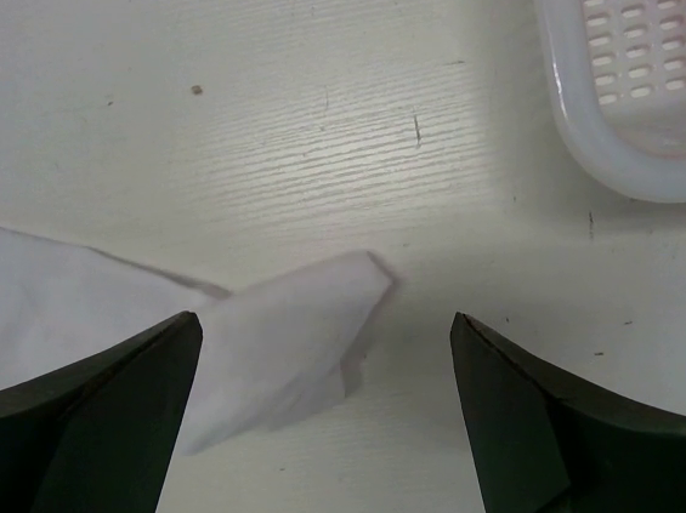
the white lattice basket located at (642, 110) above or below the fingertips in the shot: above
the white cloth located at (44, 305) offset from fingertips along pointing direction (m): 0.093
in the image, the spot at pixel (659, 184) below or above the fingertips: above
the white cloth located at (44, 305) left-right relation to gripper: left
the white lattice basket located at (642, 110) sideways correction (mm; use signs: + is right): 153
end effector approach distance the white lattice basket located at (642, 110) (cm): 13.0
